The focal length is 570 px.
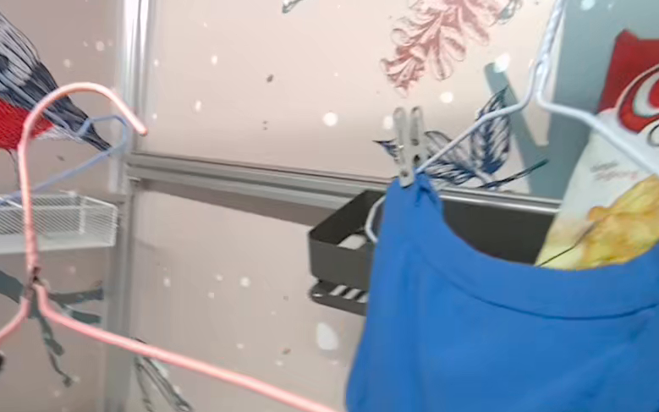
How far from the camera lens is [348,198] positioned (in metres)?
0.65

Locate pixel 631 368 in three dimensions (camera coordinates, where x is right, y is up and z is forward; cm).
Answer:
(11.5, -6.3, 26.9)

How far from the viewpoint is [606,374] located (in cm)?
27.8

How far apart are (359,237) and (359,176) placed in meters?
0.06

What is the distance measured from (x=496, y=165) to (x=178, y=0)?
47.5cm

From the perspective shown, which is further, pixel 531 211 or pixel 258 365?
pixel 258 365

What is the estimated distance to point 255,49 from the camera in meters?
0.77

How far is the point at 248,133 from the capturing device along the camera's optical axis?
0.78m

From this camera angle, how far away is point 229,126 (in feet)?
2.58

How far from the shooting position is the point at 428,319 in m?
0.40

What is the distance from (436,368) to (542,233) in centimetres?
22.5

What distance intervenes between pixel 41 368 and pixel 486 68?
0.68 meters

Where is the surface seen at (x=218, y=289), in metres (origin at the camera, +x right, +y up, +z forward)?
(-0.159, -0.112, 0.807)

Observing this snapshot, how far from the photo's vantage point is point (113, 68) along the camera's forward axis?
0.83 m

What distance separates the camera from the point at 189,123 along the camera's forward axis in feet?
2.68

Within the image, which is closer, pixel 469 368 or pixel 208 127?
pixel 469 368

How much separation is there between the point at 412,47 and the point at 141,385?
0.60m

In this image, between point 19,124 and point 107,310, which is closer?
point 19,124

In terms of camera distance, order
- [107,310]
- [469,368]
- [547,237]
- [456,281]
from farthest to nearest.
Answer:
[107,310]
[547,237]
[456,281]
[469,368]

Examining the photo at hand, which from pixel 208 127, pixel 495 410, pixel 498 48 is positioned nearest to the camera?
pixel 495 410

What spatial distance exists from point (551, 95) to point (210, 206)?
1.355 feet

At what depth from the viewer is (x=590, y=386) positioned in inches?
11.13

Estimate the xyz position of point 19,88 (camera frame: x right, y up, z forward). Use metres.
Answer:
(-0.406, 0.151, 0.697)
